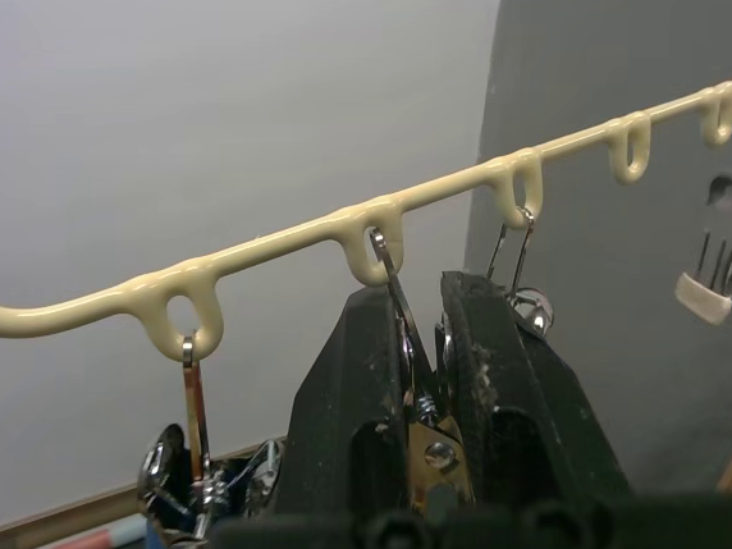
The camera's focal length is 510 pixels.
- camera depth of point 439,9: 0.81 meters
- deeper object, the metal clip near 425,435 vs point 40,26: point 40,26
- point 394,333 or point 54,535 in front: point 394,333
- point 104,53 vs point 493,393 nearer: point 493,393
- point 255,155 observed depth: 0.80 meters
- spatial distance point 493,393 to point 40,26: 0.76 meters
